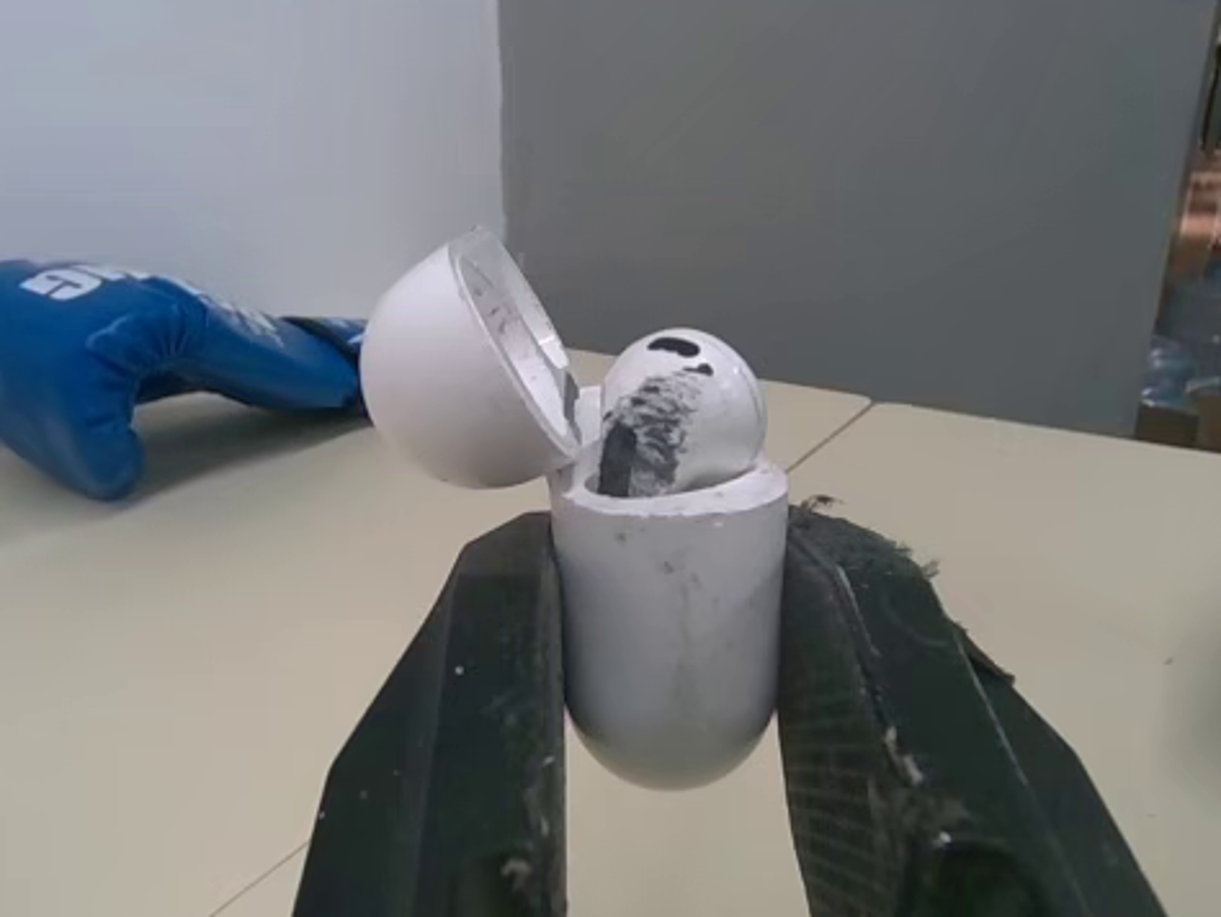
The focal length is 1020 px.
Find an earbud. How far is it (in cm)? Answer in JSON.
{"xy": [681, 400], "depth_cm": 8.2}
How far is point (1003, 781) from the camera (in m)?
0.061
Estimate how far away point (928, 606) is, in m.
0.074
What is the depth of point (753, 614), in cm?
8.2
